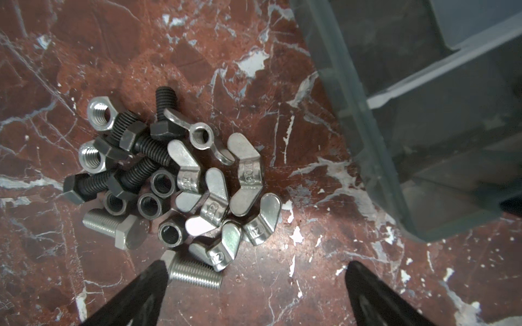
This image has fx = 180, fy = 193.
Would you say the claw sits to the right of the silver nut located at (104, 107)? Return a boolean.
True
If the silver screw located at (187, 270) stays put, which way does the silver nut go to reach it, right or left?
right
To place the silver nut at the silver screw, would a person move it down or up in the picture?
down
Does forward motion of 0.16 m put the gripper's fingertips on the far side of the point level with the silver nut? Return a boolean.
True
